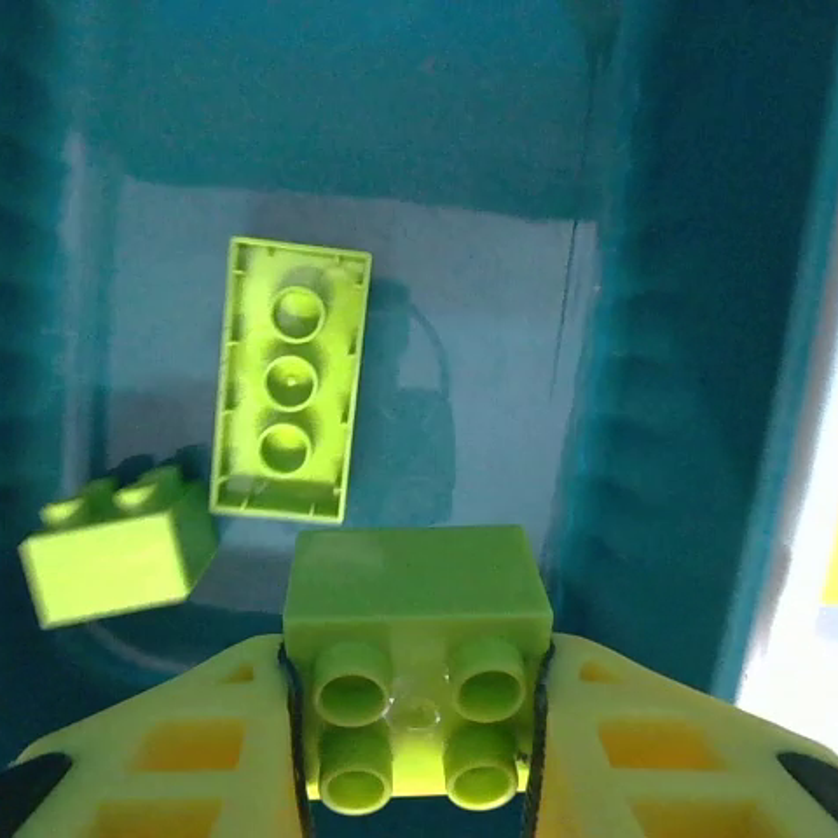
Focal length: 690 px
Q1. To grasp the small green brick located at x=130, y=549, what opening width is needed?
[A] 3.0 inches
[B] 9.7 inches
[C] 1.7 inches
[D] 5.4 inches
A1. [C]

